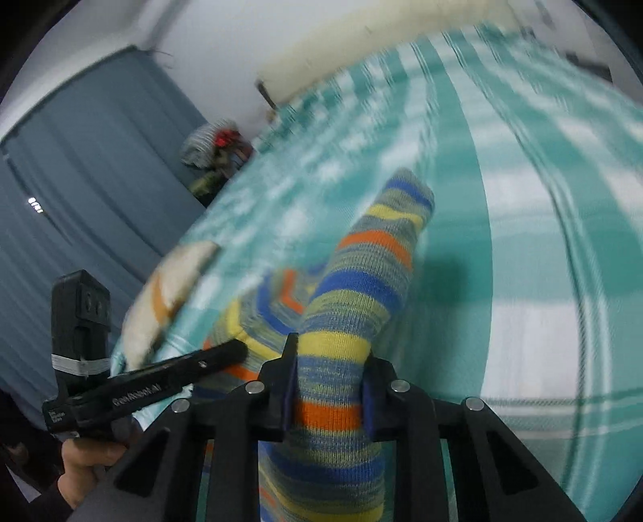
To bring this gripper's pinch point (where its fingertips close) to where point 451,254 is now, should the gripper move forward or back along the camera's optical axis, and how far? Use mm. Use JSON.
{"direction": "forward", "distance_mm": 58}

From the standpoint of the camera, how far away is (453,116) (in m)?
0.367

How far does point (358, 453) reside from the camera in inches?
2.74

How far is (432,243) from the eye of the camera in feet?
0.679

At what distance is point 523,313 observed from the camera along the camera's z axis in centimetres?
12.2

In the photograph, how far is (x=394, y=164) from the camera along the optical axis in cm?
34.7

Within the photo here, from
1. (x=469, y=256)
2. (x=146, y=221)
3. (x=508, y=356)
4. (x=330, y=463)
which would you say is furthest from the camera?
(x=146, y=221)

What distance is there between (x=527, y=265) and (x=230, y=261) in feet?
1.487

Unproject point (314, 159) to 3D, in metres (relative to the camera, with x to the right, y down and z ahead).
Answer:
(-0.029, -0.299, 0.590)

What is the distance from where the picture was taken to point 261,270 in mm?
349

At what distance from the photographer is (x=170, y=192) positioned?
151.5 centimetres

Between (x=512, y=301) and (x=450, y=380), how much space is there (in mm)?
69

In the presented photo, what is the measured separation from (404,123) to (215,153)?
1748mm

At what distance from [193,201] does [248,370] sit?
1.878 m

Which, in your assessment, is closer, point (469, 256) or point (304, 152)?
point (469, 256)

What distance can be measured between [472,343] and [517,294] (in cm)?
4.9

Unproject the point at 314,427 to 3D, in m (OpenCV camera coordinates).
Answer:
(-0.004, 0.052, 0.072)

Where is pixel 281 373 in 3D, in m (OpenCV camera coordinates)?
(-0.016, 0.036, 0.084)

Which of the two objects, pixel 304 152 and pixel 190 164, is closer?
pixel 304 152

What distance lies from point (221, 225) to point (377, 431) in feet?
2.371

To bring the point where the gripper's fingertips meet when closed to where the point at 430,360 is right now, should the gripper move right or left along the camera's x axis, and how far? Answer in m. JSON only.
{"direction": "right", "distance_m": 0.068}

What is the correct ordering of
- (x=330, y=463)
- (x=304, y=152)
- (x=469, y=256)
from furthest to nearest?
(x=304, y=152) → (x=469, y=256) → (x=330, y=463)

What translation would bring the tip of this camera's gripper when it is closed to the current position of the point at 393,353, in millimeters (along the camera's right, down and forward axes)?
(47, 19, 34)

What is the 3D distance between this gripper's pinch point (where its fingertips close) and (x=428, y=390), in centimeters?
7.3

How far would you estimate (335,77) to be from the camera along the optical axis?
0.876 metres

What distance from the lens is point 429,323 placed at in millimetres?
163

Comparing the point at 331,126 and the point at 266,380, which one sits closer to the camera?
the point at 266,380
